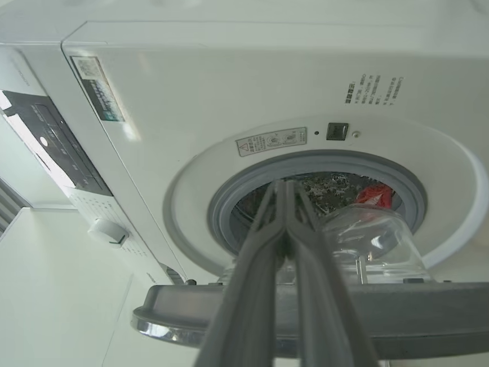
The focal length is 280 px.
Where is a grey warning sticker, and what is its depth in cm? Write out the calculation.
Position in the image: (365, 94)
Edges: (347, 88), (399, 90)
Size in pixels = √((399 - 347)² + (90 - 88)²) = 52 px
True size ≈ 4.5 cm
Distance from the camera = focal length × true size / size in pixels = 280 × 4.5 / 52 = 24.2 cm
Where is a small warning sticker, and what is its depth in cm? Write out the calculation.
Position in the image: (288, 137)
Edges: (237, 148), (306, 134)
Size in pixels = √((306 - 237)² + (148 - 134)²) = 70 px
True size ≈ 7.5 cm
Distance from the camera = focal length × true size / size in pixels = 280 × 7.5 / 70 = 30.0 cm
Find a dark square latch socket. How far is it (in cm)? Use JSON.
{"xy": [337, 129], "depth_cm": 29.1}
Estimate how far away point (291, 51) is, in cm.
21.7
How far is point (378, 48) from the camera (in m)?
0.219
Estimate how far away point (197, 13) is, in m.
0.246
